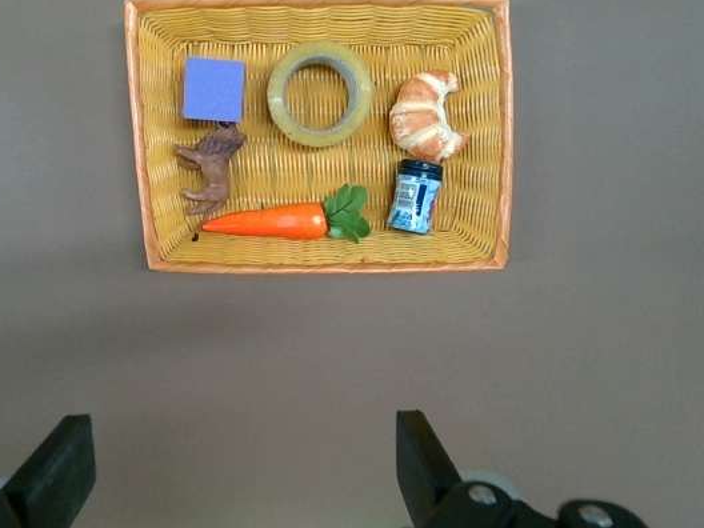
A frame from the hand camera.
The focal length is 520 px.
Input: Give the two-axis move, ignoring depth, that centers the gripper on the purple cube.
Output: 0.054m left; 0.162m up
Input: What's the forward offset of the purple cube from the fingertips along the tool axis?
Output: 0.385m
